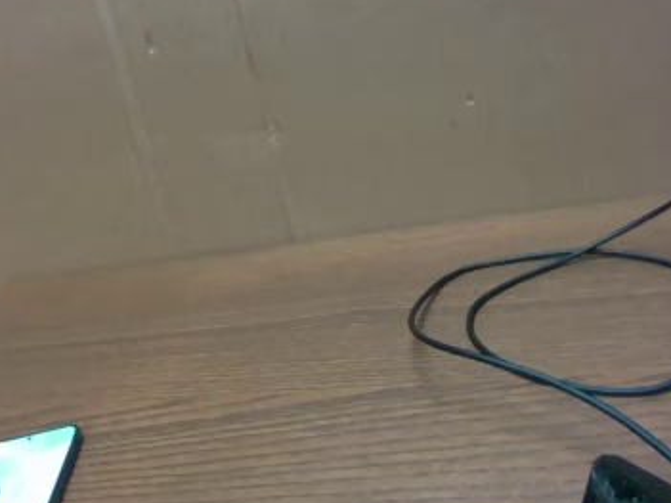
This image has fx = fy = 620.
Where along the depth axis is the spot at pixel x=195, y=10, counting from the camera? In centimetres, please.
The camera is 57.5 cm from the spot at pixel x=195, y=10.
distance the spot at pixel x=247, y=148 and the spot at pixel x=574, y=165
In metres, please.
Best guess: 0.308 m.
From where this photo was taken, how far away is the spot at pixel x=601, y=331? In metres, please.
That's 0.413 m.
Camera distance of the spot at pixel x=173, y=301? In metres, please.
Approximately 0.586 m.
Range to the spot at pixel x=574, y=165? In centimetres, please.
That's 57.9 cm.
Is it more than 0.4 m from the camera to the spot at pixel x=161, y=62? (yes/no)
Yes
